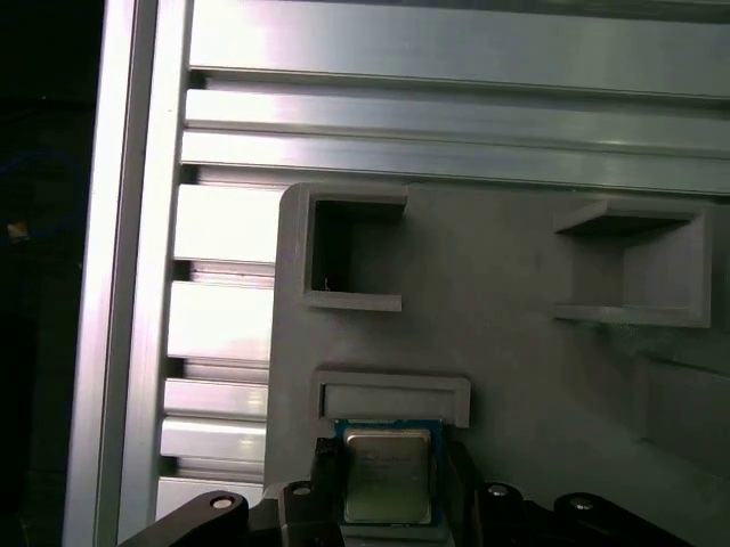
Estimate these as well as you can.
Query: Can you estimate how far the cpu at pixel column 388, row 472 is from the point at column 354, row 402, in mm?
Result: ~28 millimeters
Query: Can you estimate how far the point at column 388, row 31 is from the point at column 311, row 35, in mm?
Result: ~32 millimeters
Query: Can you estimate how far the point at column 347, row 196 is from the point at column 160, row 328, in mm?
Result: ~100 millimeters
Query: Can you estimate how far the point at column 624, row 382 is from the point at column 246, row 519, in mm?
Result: ~146 millimeters
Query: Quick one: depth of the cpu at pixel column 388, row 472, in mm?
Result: ~148 millimeters
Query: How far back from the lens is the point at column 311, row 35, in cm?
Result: ~19 centimeters
